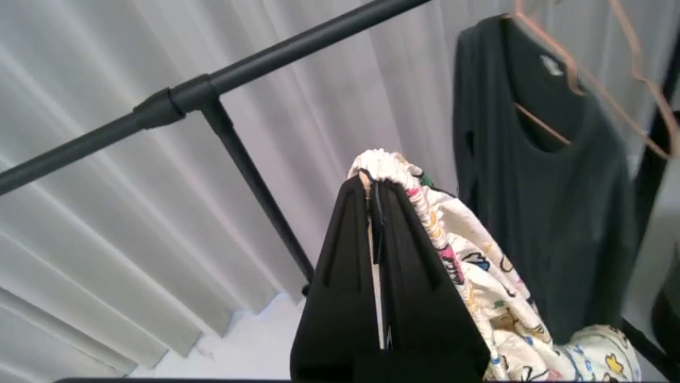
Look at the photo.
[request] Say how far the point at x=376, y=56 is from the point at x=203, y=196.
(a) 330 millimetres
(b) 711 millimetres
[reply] b
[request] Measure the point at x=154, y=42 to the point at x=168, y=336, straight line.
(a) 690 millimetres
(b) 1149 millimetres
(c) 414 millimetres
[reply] b
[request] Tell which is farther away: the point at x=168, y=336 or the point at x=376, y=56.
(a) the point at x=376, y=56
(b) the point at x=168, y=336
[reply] b
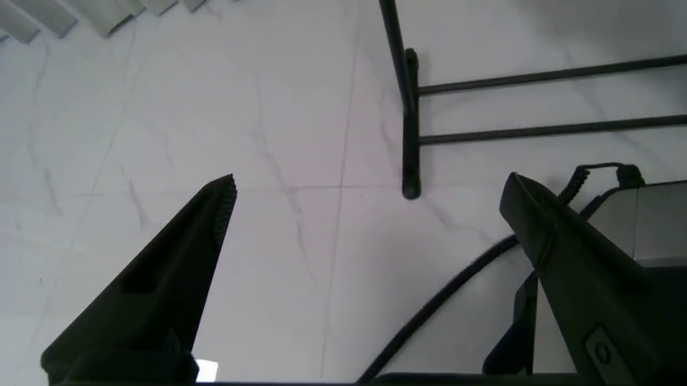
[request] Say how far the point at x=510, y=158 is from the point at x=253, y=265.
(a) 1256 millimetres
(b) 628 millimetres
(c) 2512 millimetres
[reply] b
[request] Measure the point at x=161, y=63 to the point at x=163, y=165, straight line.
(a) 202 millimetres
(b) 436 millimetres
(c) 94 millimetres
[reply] b
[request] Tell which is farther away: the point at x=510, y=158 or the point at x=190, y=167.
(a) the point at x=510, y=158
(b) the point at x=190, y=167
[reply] b
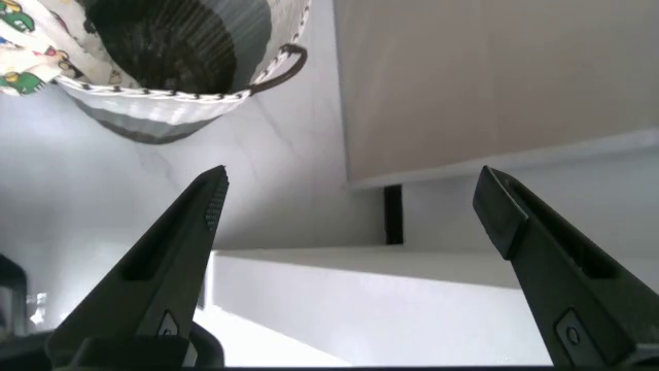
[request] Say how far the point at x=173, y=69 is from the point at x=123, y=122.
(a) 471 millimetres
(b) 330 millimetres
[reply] b
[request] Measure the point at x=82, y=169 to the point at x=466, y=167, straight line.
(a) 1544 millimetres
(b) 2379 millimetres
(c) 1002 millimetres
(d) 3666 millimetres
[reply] c
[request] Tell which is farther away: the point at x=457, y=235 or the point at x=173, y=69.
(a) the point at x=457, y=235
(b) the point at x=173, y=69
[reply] a
